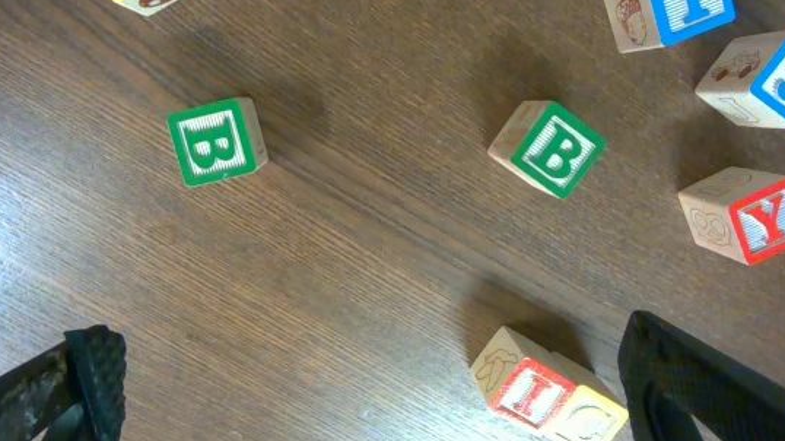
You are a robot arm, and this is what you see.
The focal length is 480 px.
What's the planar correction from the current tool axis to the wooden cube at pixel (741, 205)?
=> Go 16.4 centimeters to the right and 2.4 centimeters down.
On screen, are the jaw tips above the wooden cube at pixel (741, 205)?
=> No.
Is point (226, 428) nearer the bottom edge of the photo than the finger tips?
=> Yes.
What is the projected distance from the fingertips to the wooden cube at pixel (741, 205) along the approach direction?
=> 10.4 centimeters forward.
